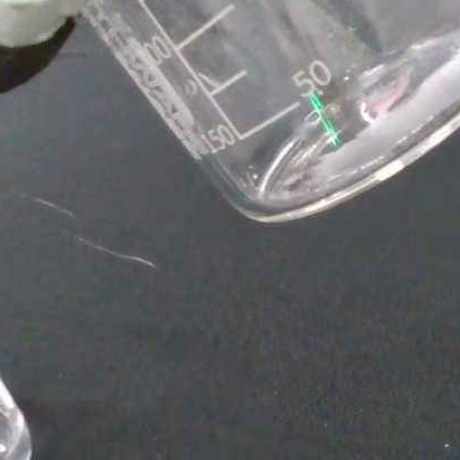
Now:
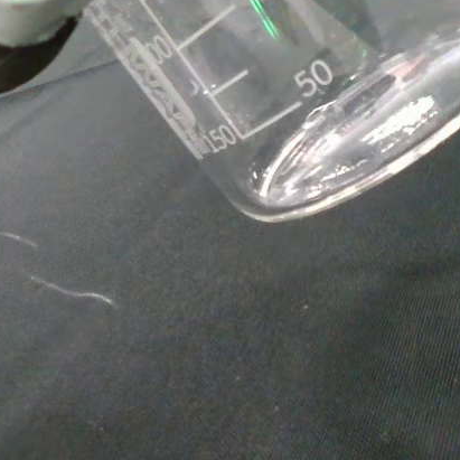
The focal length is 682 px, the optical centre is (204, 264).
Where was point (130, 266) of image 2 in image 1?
[161, 241]
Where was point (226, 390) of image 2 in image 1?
[249, 323]
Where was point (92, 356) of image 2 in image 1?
[153, 298]
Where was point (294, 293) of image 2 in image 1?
[280, 273]
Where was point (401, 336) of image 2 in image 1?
[341, 302]
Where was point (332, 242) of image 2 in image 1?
[299, 245]
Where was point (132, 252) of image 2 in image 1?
[159, 231]
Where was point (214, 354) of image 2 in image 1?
[237, 303]
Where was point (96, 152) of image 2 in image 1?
[98, 141]
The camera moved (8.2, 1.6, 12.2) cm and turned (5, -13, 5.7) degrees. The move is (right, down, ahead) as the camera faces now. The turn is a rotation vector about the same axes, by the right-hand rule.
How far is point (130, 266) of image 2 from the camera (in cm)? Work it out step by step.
Same point in image 1: (161, 241)
Lens distortion: small
Without the rotation = (161, 241) rotated by (-5, 13, -5.7) degrees = (318, 297)
Parallax in x = 318 - 130 = 188 px
Pixels from centre = 318 - 204 = 114 px
Depth = (focal length · move right - pixels from centre · move ahead) / parallax = (682 · 8.2 - 114 · 12.2) / 188 = (5592.4 - 1390.8) / 188 = 4201.6 / 188 = 22.3 cm
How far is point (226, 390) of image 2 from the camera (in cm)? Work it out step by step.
Same point in image 1: (249, 323)
Lens distortion: small
Without the rotation = (249, 323) rotated by (-5, 13, -5.7) degrees = (420, 375)
Parallax in x = 420 - 226 = 194 px
Pixels from centre = 420 - 204 = 216 px
Depth = (focal length · move right - pixels from centre · move ahead) / parallax = (682 · 8.2 - 216 · 12.2) / 194 = (5592.4 - 2635.2) / 194 = 2957.2 / 194 = 15.2 cm
